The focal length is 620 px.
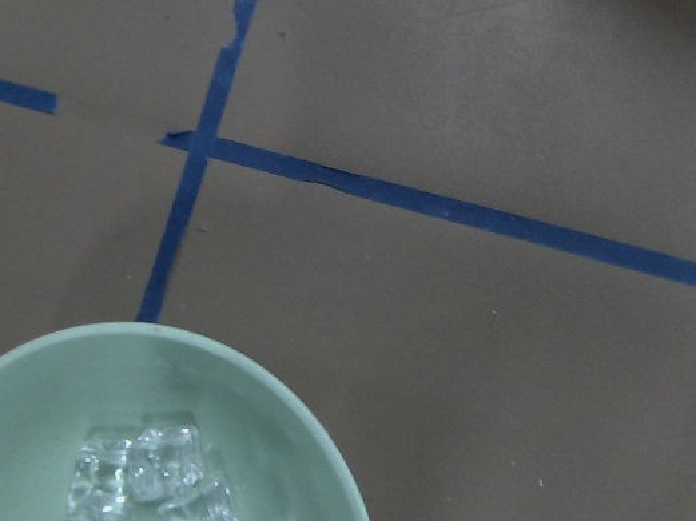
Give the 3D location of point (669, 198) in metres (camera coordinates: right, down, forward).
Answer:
(0.135, -0.026, 0.266)

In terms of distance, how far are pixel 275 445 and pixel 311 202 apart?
0.105 m

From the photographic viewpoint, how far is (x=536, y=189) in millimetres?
268

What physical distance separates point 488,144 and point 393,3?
76mm

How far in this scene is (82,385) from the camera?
20.7 centimetres

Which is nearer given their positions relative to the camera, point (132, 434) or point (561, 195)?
point (132, 434)

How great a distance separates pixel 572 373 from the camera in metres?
0.262

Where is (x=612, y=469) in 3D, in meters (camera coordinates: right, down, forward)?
(0.109, 0.086, 0.260)

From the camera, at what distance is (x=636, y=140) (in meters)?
0.268

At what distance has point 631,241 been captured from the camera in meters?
0.265

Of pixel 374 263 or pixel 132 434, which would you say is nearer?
pixel 132 434

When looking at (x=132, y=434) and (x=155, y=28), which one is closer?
(x=132, y=434)

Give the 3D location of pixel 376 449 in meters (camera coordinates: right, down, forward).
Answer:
(0.012, 0.080, 0.263)

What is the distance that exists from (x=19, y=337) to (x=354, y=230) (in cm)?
15.9

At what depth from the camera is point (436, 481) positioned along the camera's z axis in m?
0.261

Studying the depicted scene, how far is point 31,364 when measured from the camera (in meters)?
0.196

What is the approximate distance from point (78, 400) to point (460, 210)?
16.8 cm

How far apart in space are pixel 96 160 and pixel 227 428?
0.139 metres

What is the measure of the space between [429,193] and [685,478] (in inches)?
6.21

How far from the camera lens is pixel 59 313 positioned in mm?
272

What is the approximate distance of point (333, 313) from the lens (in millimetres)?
267
